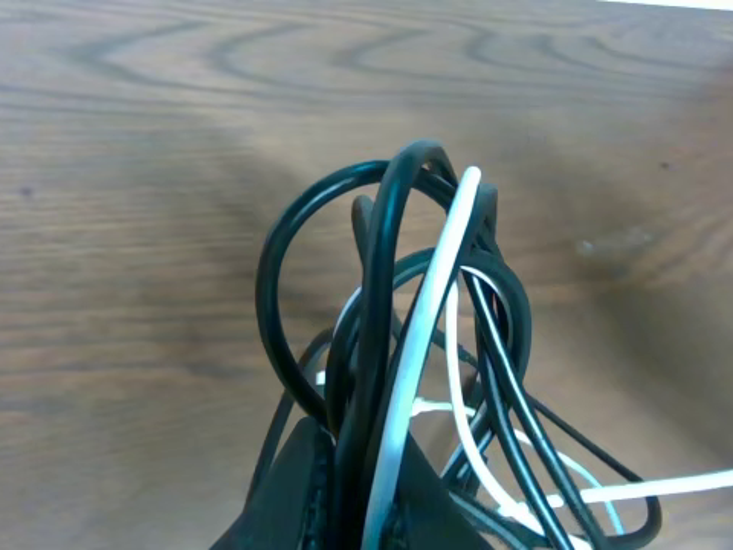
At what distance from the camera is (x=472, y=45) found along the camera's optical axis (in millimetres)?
478

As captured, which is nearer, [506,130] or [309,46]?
[309,46]

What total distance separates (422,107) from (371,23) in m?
0.100

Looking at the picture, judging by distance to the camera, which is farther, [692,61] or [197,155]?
[692,61]

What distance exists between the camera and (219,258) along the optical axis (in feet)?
1.019

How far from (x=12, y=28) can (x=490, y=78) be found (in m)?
0.385

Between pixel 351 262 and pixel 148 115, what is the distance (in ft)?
0.571

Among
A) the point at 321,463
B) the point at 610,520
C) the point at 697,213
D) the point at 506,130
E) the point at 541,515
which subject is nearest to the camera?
the point at 321,463

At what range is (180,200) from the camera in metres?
0.319

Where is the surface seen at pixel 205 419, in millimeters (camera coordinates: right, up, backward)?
(-88, -79, -269)

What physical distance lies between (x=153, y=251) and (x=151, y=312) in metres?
0.040

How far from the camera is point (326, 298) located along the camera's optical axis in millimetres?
320

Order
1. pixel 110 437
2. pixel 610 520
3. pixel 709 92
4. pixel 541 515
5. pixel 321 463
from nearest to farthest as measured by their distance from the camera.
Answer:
pixel 321 463 < pixel 541 515 < pixel 110 437 < pixel 610 520 < pixel 709 92

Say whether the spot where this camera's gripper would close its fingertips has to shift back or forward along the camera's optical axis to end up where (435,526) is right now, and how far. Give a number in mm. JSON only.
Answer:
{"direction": "back", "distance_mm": 36}

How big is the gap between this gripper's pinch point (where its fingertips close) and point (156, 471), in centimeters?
20.0

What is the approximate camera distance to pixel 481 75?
0.463 meters

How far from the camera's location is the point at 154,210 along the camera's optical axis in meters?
0.311

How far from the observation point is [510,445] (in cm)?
12.5

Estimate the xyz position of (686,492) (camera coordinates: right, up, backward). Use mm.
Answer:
(217, -148, -339)

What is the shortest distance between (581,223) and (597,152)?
0.092 metres

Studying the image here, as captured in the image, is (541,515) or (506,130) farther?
(506,130)

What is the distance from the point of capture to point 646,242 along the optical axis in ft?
1.418

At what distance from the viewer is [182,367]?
0.907 ft

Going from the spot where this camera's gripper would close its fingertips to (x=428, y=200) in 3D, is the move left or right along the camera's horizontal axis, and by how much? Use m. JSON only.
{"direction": "right", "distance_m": 0.050}

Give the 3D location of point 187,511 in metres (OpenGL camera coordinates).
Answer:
(-0.091, -0.120, -0.248)

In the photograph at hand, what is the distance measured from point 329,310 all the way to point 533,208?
0.201m

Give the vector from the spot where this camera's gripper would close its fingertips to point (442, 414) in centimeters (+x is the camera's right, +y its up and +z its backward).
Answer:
(5.0, -5.4, -21.7)
